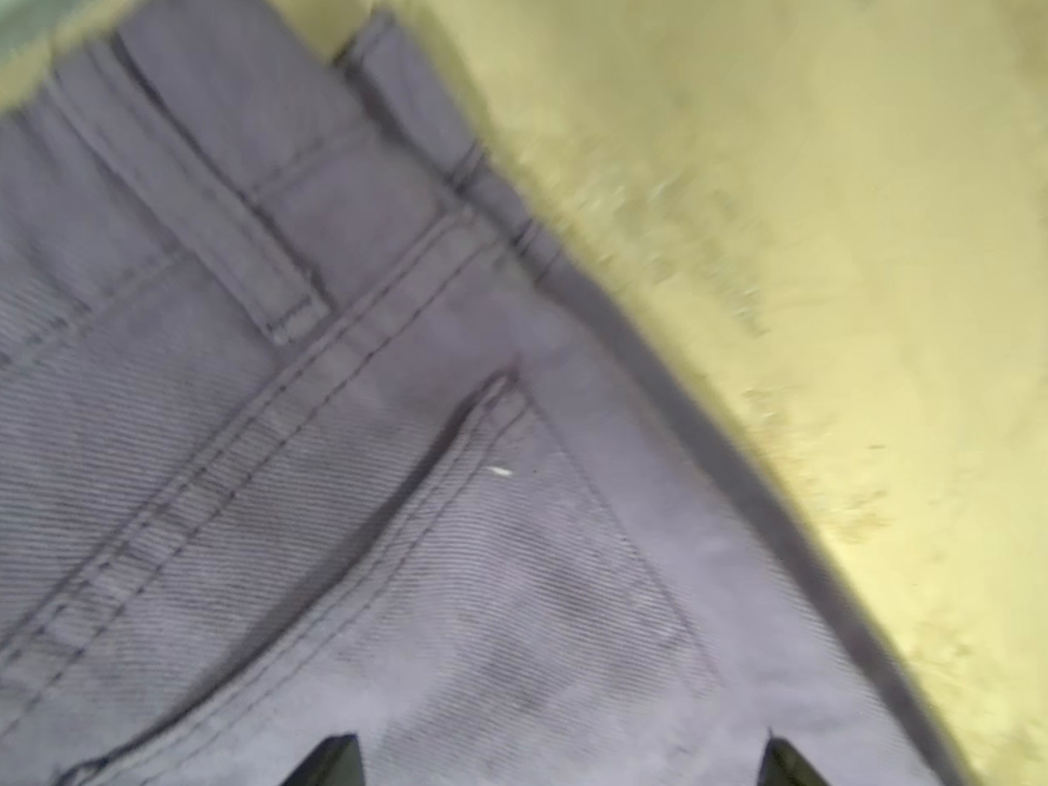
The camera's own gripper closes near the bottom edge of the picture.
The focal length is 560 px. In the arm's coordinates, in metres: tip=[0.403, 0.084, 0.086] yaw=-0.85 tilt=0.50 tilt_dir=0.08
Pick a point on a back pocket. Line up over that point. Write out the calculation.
Back pocket: at (506, 629)
Going straight down, the gripper lands at: (495, 658)
Error right in the picture ≈ 0.003 m
Error up in the picture ≈ 0.007 m
Picture right, in the arm's axes = (cos(yaw), sin(yaw)) = (cos(-0.85), sin(-0.85)) = (0.660, -0.751)
Picture up, in the arm's axes = (-sin(yaw), cos(yaw)) = (0.751, 0.660)
Move = error right × picture right + error up × picture up = 0.003 × (0.660, -0.751) + 0.007 × (0.751, 0.660) = (0.007, 0.002) m
Target = tip + move = (0.403, 0.084) + (0.007, 0.002) = (0.410, 0.086) m
Length of the move = √(0.007² + 0.002²) = 0.007 m
Lined up to begin with (within 0.02 m)? 0.007 < 0.02, so yes
